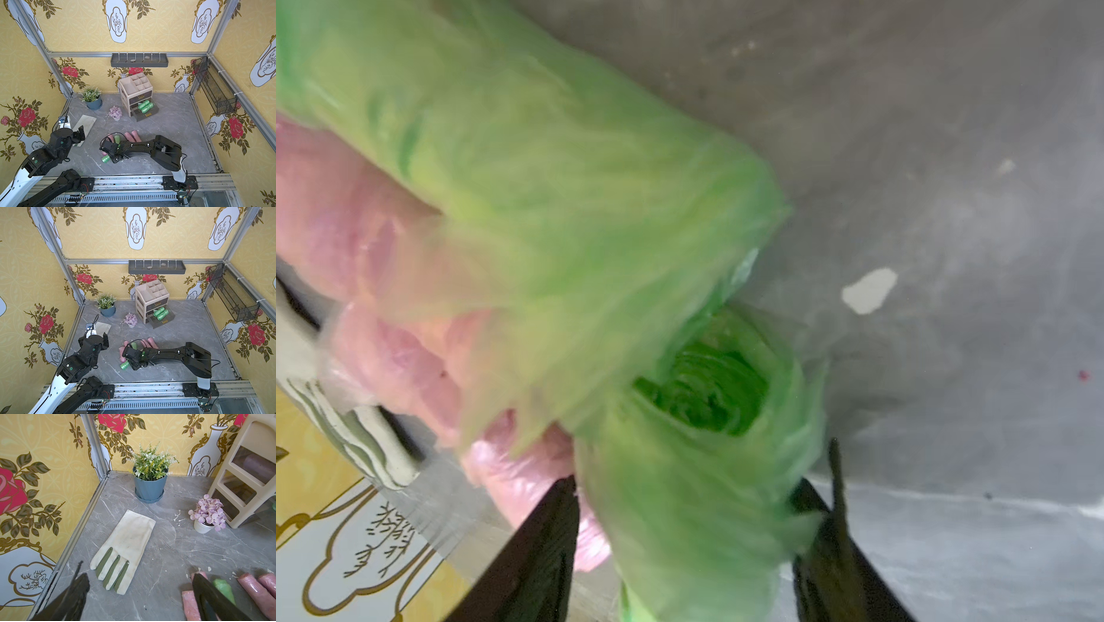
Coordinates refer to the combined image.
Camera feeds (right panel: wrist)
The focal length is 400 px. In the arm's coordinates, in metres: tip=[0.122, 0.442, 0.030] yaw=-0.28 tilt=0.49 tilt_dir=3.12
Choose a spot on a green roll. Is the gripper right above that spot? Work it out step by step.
Green roll: pixel (706, 469)
Spot straight below the gripper: (675, 500)
Gap right in the image ≈ 0.010 m
Gap up in the image ≈ 0.029 m
Image right, in the arm's axes = (cos(yaw), sin(yaw)) = (cos(-0.28), sin(-0.28)) = (0.961, -0.276)
Image up, in the arm's axes = (-sin(yaw), cos(yaw)) = (0.276, 0.961)
Move = gap right × image right + gap up × image up = 0.010 × (0.961, -0.276) + 0.029 × (0.276, 0.961) = (0.018, 0.025) m
Goal = tip + move = (0.122, 0.442) + (0.018, 0.025) = (0.140, 0.467) m
Length of the move = √(0.018² + 0.025²) = 0.031 m
Lined up (within 0.02 m)? 0.031 ≥ 0.02, so no
